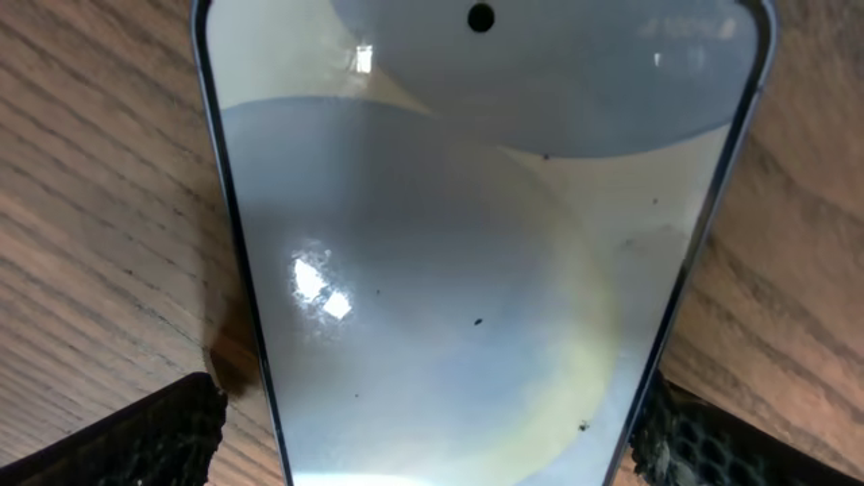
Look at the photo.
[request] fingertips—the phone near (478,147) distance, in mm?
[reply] 57 mm
